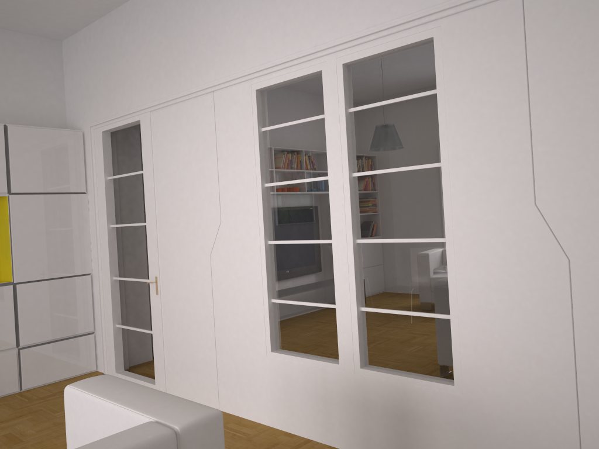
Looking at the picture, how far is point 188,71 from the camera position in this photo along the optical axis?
13.6 feet

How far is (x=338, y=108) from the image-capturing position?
316 cm

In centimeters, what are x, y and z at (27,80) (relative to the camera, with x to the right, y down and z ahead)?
(-279, -137, 531)

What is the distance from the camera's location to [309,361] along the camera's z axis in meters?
3.39

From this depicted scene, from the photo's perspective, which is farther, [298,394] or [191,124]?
[191,124]

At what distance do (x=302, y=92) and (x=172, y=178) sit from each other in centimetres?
151

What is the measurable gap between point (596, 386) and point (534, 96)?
4.35 feet

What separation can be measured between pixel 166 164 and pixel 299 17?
5.75ft

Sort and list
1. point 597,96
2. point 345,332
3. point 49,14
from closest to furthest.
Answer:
point 597,96 → point 345,332 → point 49,14

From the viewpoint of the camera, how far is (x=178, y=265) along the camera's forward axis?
433 centimetres

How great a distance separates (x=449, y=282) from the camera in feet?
8.92

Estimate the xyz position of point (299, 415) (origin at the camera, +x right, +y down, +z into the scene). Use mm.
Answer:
(2, 1353, 3466)

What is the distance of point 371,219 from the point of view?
308 centimetres

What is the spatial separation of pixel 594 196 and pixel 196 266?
2878 millimetres

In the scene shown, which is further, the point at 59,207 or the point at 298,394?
the point at 59,207

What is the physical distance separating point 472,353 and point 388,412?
0.67 m

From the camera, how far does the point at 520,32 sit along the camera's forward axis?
2.43 m

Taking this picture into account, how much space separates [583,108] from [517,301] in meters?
0.93

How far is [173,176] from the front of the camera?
4.32m

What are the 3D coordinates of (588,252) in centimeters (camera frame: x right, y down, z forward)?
(127, 17, 228)

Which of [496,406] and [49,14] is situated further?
[49,14]

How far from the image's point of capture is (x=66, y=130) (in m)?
5.22

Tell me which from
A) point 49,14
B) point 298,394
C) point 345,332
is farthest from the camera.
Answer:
point 49,14
